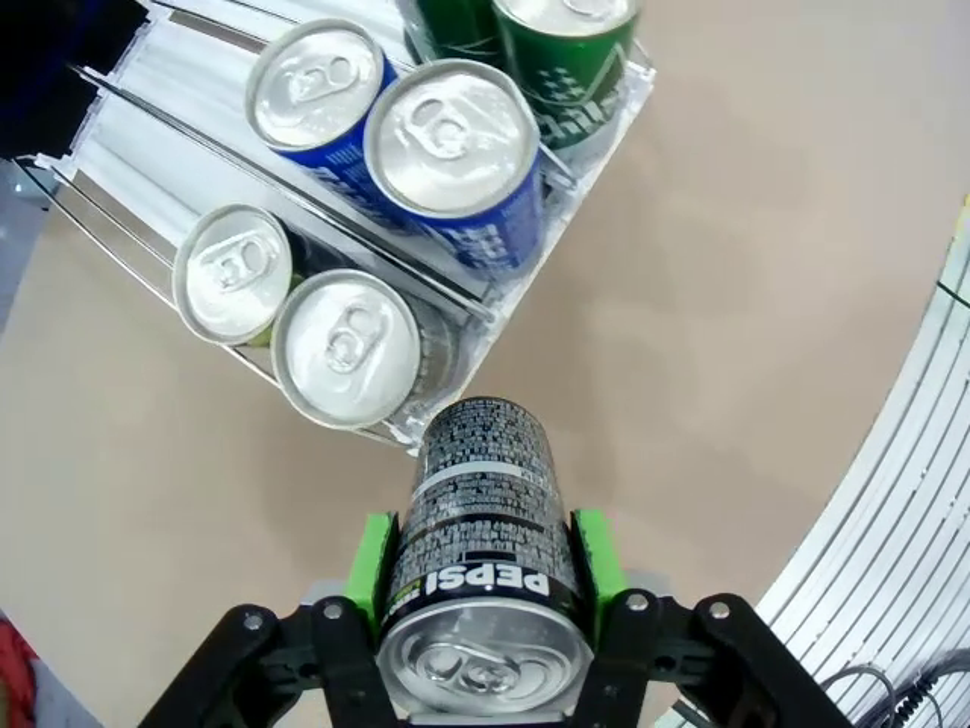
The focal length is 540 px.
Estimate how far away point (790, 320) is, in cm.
27.7
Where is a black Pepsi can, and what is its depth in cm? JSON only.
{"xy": [482, 502], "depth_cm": 12.9}
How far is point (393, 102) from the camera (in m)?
0.154
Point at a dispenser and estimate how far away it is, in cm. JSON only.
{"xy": [184, 106], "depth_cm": 31.0}
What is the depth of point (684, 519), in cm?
28.8
